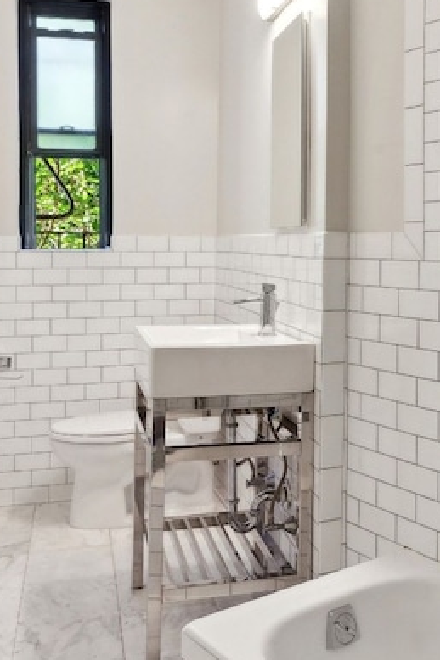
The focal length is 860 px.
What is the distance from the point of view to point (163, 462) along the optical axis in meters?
2.69

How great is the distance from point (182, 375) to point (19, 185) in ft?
6.76

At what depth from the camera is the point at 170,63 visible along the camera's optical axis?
14.3ft

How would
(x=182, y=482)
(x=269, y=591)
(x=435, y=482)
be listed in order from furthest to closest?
(x=182, y=482)
(x=269, y=591)
(x=435, y=482)

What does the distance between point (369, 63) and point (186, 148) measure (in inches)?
76.3

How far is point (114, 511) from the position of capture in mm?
3964

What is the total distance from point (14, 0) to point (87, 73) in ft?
1.63

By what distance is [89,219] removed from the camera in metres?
4.51

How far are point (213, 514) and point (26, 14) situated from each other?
276cm

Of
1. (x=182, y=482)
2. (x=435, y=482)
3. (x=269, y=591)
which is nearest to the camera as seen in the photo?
(x=435, y=482)

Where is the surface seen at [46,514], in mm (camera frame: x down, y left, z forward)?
(855, 791, 4213)

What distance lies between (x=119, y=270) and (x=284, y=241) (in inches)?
54.8

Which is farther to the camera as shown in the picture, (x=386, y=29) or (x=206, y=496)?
(x=206, y=496)

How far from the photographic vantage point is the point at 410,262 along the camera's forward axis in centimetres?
243

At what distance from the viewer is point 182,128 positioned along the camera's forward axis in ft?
14.4

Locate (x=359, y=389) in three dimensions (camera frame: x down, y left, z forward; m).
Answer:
(0.19, -0.45, 2.70)

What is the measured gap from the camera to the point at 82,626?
2.99 metres

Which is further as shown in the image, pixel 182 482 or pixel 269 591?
pixel 182 482

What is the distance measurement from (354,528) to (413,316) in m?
0.75

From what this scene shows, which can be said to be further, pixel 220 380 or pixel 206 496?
pixel 206 496

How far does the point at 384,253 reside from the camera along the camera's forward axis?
100.0 inches

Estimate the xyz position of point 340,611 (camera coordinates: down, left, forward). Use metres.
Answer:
(0.69, -0.30, 2.14)

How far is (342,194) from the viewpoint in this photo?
8.92 ft
